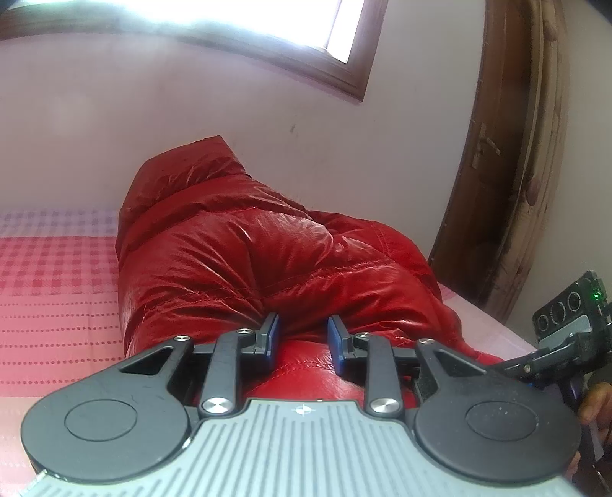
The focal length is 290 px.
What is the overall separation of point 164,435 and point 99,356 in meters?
0.204

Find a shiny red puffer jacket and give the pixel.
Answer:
(237,259)

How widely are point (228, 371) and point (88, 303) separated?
0.249 metres

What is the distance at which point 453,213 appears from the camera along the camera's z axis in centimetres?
84.5

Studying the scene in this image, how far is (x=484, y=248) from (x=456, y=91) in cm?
67.4

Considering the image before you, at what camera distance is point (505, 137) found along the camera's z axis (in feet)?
2.733

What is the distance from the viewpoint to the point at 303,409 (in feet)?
0.199

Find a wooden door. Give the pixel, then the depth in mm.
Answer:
(508, 171), 912 mm

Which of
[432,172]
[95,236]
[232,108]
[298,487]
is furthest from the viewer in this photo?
[432,172]

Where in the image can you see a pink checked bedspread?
[57,290]

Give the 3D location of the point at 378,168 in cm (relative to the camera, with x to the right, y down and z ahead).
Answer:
(19.2, -21.5, 65.4)

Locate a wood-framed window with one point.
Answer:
[344,68]

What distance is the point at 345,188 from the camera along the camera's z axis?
2.118 feet

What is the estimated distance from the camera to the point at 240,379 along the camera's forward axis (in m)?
0.075

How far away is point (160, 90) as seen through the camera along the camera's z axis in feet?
1.300

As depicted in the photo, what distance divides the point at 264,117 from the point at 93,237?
1.251 feet

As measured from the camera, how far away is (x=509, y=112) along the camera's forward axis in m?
0.802

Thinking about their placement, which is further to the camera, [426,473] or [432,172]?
[432,172]

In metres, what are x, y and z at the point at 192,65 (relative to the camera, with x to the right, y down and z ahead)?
(-0.196, -0.346, 0.399)

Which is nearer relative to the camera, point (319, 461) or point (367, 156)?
point (319, 461)

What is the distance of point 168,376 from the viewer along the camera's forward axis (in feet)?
0.226
